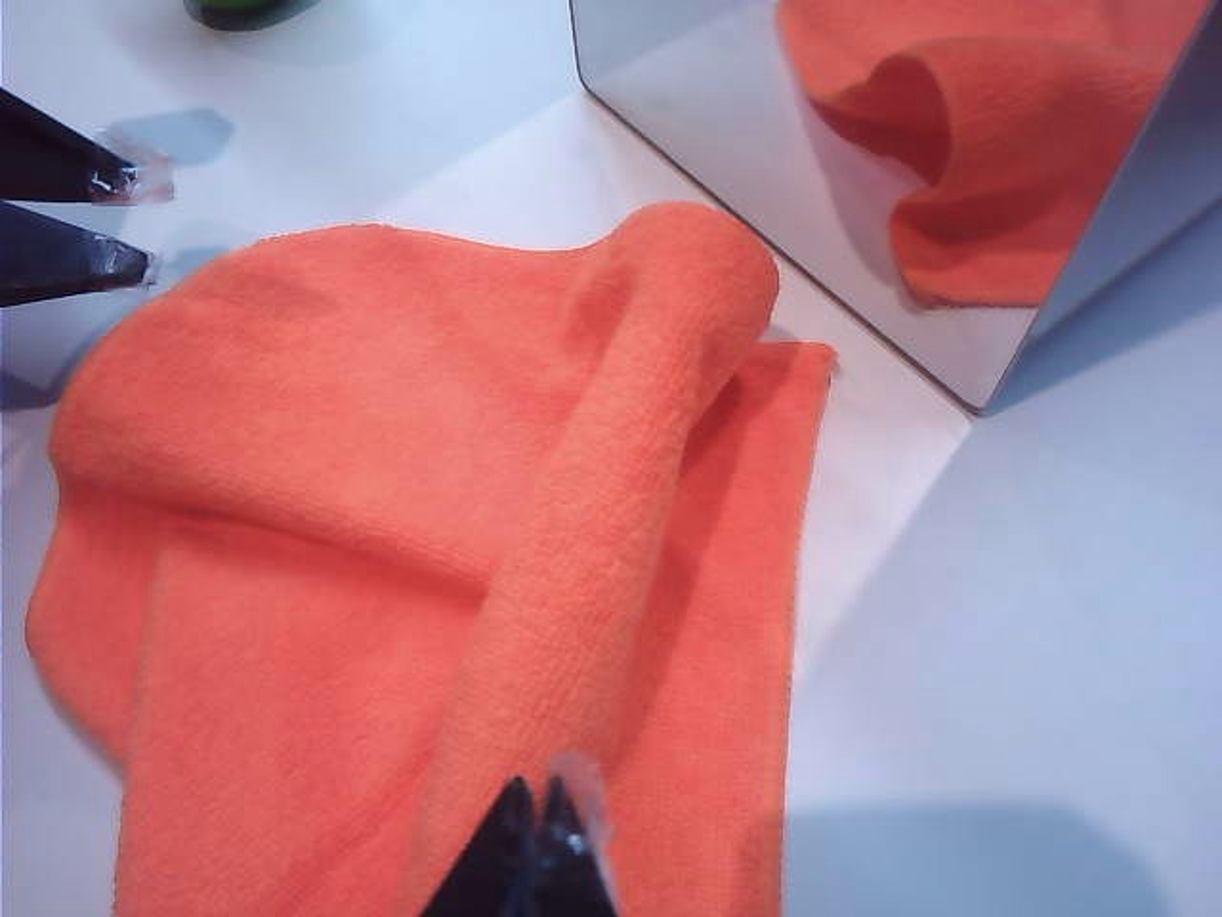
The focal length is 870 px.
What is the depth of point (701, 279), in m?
0.211
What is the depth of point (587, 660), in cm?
18.5
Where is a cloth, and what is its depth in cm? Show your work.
Location: (430, 514)
Endpoints: (46, 563), (794, 559)
Apparent size = sqrt((794 - 46)^2 + (563 - 559)^2) = 748 px
True size ≈ 21.7 cm
Distance = focal length * true size / apparent size = 870 * 21.7 / 748 = 25.2 cm
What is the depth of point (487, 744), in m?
0.178
